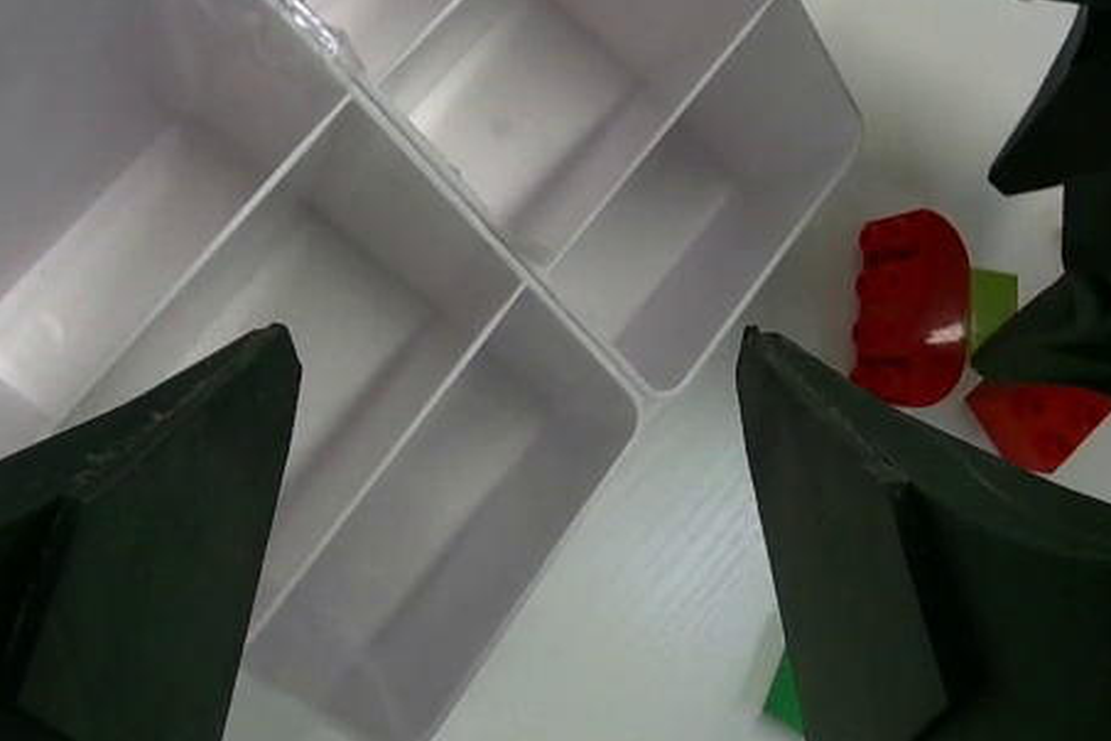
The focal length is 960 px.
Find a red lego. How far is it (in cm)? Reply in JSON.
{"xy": [916, 280], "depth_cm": 30.3}
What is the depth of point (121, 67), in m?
0.208
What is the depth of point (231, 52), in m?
0.197
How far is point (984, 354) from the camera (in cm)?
28.9
